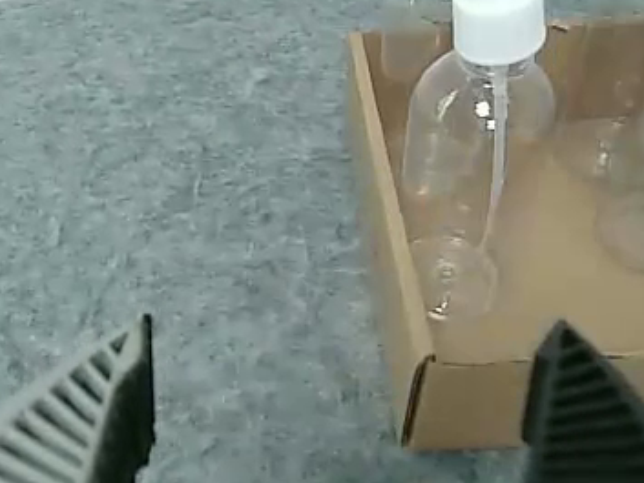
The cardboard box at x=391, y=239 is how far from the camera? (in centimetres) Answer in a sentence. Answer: In this image, the depth of the cardboard box at x=391, y=239 is roughly 28.0cm.
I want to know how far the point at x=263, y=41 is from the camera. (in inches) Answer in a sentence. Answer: The z-distance from the camera to the point at x=263, y=41 is 18.6in.
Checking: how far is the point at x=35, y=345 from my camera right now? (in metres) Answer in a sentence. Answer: From the viewpoint of this photo, the point at x=35, y=345 is 0.334m away.
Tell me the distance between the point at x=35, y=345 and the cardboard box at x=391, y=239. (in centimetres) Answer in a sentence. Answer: The direct distance between the point at x=35, y=345 and the cardboard box at x=391, y=239 works out to 15.8cm.
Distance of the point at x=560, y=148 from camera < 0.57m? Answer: Yes.
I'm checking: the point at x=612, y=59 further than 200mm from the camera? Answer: Yes.
